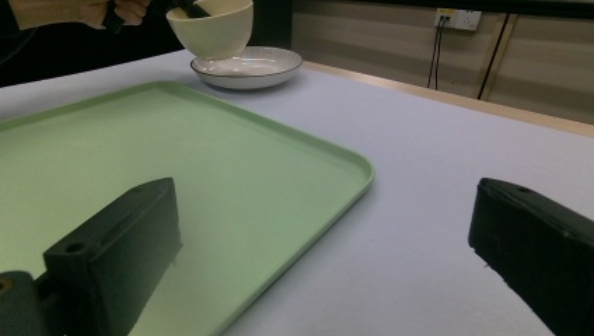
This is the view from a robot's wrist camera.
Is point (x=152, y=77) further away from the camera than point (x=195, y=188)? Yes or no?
Yes.
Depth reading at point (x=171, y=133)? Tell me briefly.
I'd say 34.3 cm.
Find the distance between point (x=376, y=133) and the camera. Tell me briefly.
About 34.8 cm from the camera.
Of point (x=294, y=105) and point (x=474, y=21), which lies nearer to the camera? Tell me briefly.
Point (x=294, y=105).
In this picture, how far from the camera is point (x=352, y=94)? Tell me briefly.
That's 44.5 cm.
